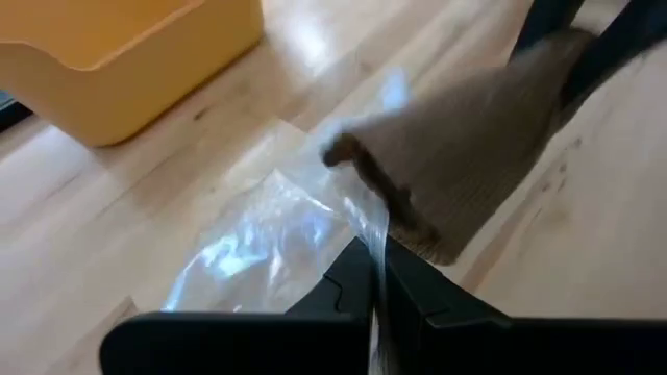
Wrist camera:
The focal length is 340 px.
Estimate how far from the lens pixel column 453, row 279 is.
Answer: Roughly 19.8 cm.
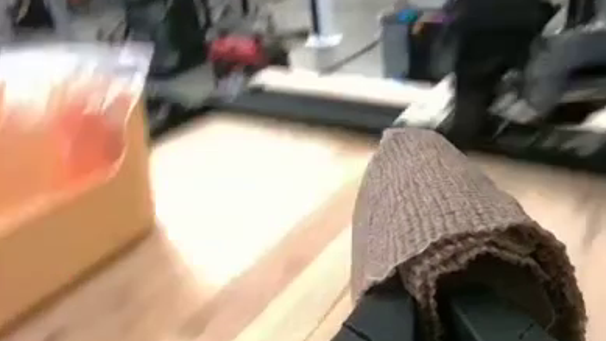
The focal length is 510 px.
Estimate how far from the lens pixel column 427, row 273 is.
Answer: Roughly 8.7 cm.
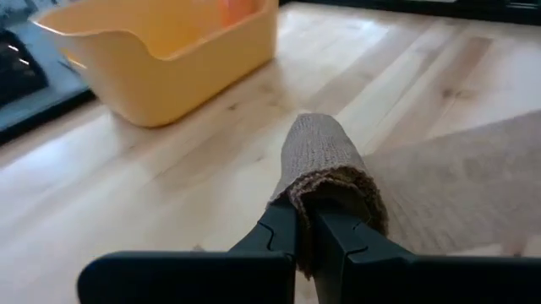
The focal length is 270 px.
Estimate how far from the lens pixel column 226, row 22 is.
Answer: Roughly 40.7 cm.
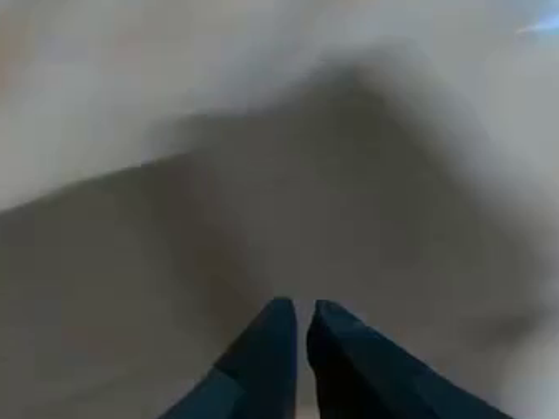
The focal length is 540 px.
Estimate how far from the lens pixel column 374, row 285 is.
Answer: Roughly 18.8 cm.
